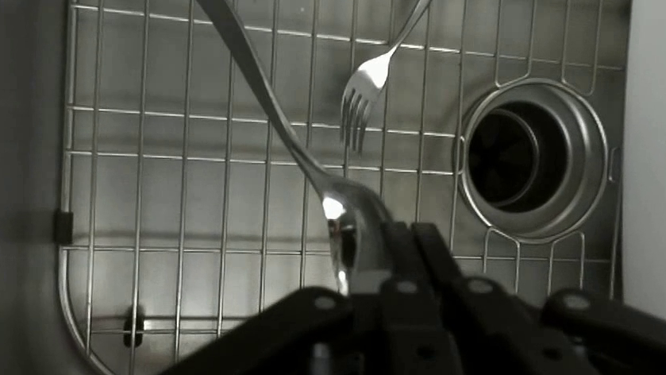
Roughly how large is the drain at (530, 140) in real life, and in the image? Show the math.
Actual span ≈ 12.1 cm
Edge pixels: (530, 79), (530, 242)
Span in the image = 242 − 79 = 163 px
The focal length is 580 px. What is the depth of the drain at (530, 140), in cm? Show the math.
Distance from the camera = focal length × actual span / span in the image = 580 × 12.1 / 163 = 43.1 cm
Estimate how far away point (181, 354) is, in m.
0.386
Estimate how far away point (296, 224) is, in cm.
39.7
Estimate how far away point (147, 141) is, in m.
0.371
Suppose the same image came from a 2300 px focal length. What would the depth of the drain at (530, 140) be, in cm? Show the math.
Distance from the camera = focal length × actual span / span in the image = 2300 × 12.1 / 163 = 170.7 cm
